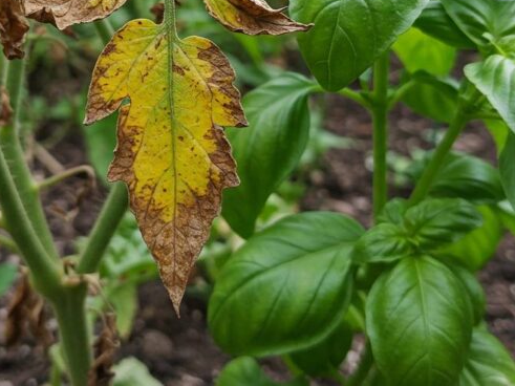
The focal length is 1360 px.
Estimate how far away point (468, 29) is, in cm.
43.6
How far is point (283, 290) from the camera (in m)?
0.436
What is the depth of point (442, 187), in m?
0.462
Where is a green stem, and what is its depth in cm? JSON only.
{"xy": [379, 134], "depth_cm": 47.2}
